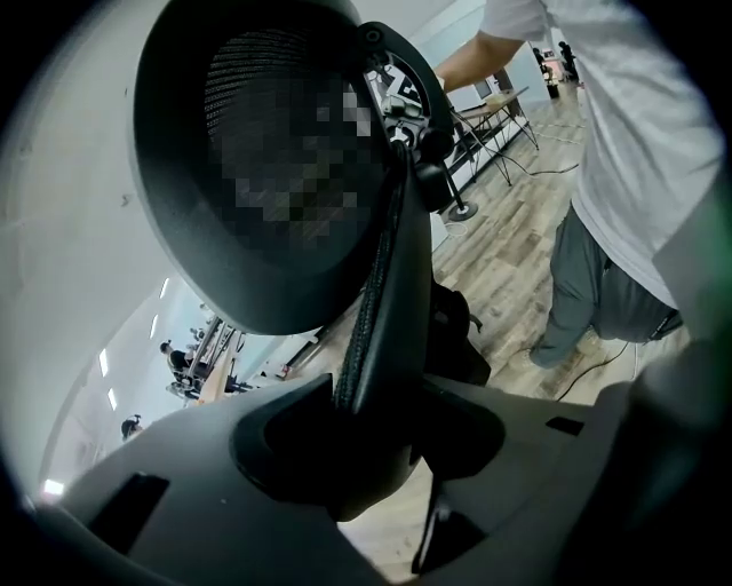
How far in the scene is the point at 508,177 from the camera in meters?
1.550

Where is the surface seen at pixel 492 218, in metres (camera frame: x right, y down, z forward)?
(1.382, -0.813, 1.576)

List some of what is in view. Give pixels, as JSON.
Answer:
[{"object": "mesh headrest", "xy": [173, 229]}]

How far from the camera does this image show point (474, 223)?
67.66 inches

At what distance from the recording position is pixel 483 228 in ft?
5.236

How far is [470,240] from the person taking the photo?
1634 millimetres

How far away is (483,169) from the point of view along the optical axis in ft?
6.800

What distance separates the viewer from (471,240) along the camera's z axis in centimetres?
162.4

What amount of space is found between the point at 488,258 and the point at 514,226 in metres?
0.465

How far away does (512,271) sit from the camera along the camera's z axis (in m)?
1.172

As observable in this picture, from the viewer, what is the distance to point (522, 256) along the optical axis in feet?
3.814

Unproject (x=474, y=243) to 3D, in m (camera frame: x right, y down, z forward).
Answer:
(1.110, -0.503, 1.590)
